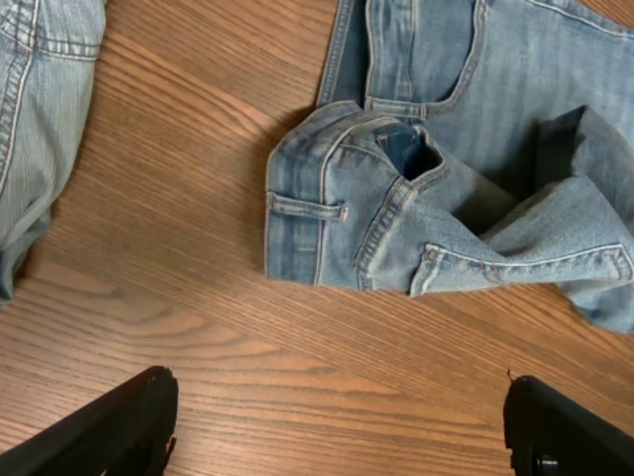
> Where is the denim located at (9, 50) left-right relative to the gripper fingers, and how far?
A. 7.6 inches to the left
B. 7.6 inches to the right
A
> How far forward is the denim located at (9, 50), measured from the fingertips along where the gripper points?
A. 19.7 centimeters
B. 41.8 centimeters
A
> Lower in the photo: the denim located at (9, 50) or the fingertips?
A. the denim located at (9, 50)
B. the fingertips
B
